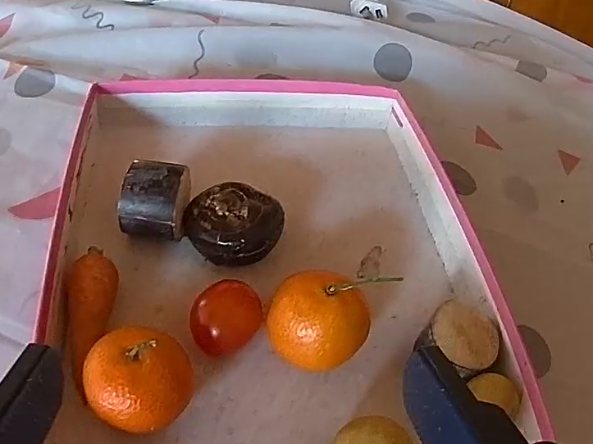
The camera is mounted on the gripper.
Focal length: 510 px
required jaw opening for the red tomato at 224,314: 3 cm
